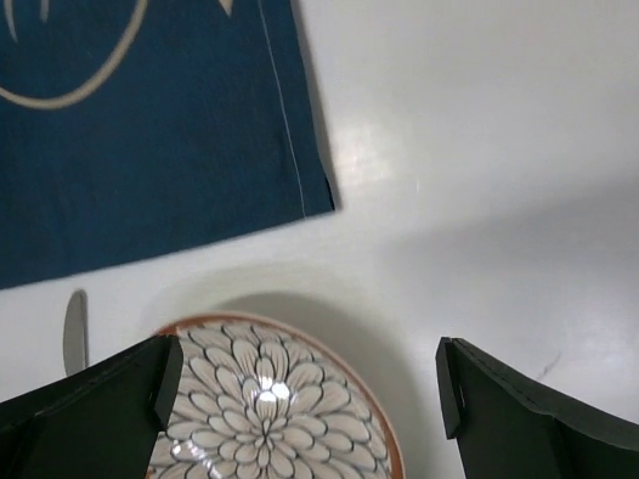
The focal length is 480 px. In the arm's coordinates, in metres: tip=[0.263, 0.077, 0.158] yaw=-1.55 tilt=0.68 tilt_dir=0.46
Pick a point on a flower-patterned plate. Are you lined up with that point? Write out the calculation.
Flower-patterned plate: at (275, 478)
Where the gripper would land if lowered vertically: (398, 257)
Error right in the picture ~ -0.082 m
Error up in the picture ~ -0.167 m
Picture right, in the arm's axes = (cos(yaw), sin(yaw)) = (cos(-1.55), sin(-1.55)) = (0.021, -1.000)
Picture up, in the arm's axes = (-sin(yaw), cos(yaw)) = (1.000, 0.021)
Move = error right * picture right + error up * picture up = -0.082 * (0.021, -1.000) + (-0.167) * (1.000, 0.021) = (-0.169, 0.078) m
New position = tip + move = (0.263, 0.077) + (-0.169, 0.078) = (0.094, 0.155) m
Length of the move = sqrt((-0.169)**2 + 0.078**2) = 0.186 m
Lined up (within 0.02 m)? 0.186 >= 0.02, so no
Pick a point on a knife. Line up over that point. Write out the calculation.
Knife: at (75, 320)
Where the gripper would land if lowered vertically: (398, 257)
Error right in the picture ~ -0.250 m
Error up in the picture ~ -0.065 m
Picture right, in the arm's axes = (cos(yaw), sin(yaw)) = (cos(-1.55), sin(-1.55)) = (0.021, -1.000)
Picture up, in the arm's axes = (-sin(yaw), cos(yaw)) = (1.000, 0.021)
Move = error right * picture right + error up * picture up = -0.250 * (0.021, -1.000) + (-0.065) * (1.000, 0.021) = (-0.070, 0.249) m
New position = tip + move = (0.263, 0.077) + (-0.070, 0.249) = (0.193, 0.326) m
Length of the move = sqrt((-0.070)**2 + 0.249**2) = 0.259 m
Lined up to begin with (within 0.02 m)? 0.259 >= 0.02, so no
